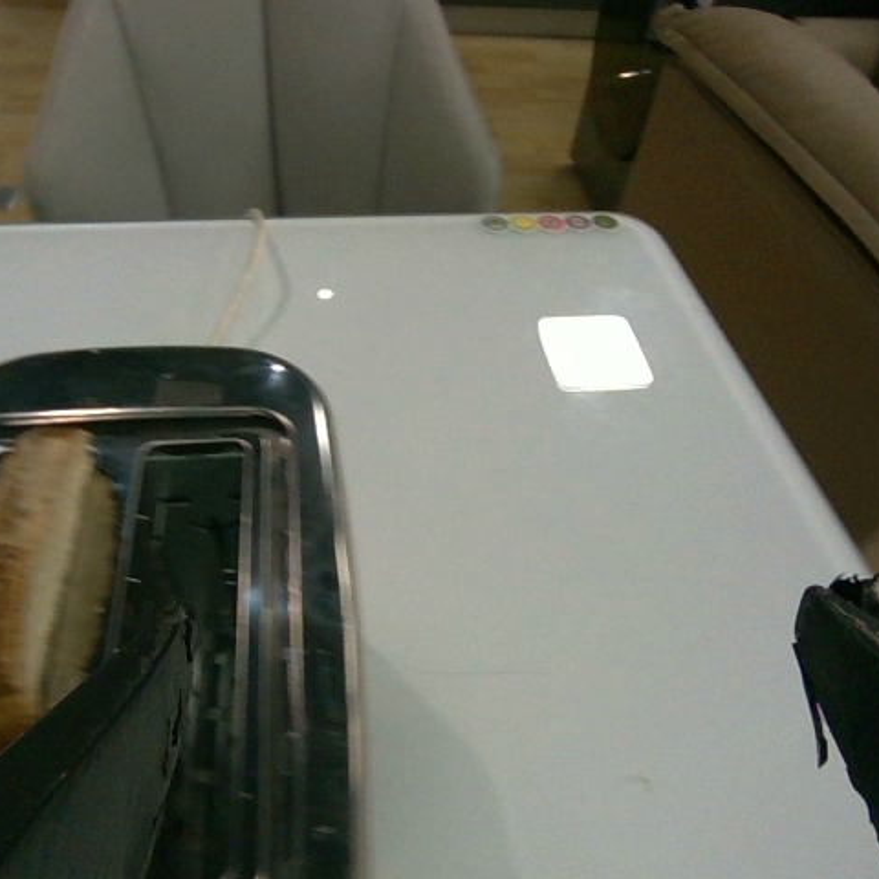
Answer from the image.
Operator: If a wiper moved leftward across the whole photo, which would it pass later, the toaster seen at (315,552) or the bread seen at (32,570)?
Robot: the bread
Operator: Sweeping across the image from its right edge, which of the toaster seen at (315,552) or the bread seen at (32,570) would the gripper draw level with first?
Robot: the toaster
